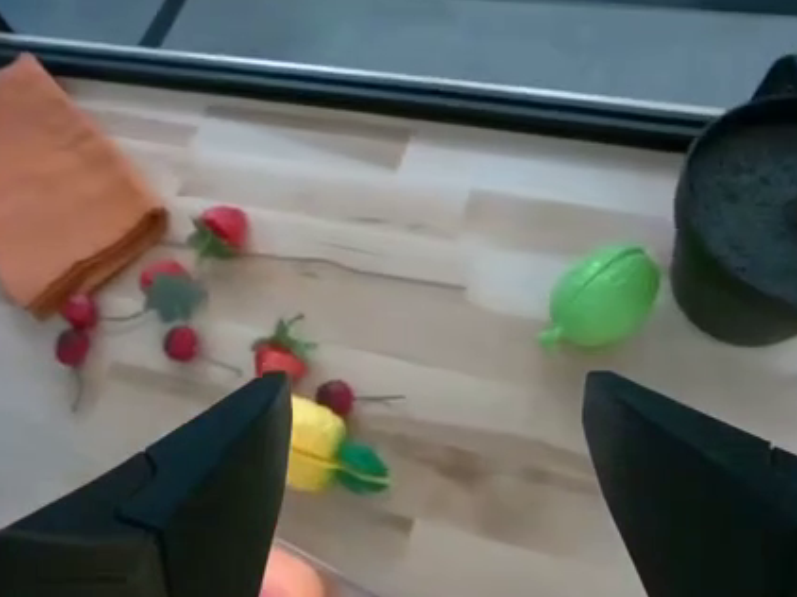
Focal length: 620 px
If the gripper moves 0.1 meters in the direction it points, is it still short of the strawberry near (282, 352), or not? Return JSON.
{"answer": true}
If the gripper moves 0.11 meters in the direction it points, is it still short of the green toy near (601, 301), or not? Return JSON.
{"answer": true}
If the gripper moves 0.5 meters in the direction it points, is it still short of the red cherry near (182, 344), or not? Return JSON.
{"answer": false}
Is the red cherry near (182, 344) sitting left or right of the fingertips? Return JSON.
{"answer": "left"}
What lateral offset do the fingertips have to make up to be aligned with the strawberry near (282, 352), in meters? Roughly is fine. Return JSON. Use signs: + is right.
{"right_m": -0.08}
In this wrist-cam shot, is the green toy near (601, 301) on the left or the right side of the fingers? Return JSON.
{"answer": "right"}
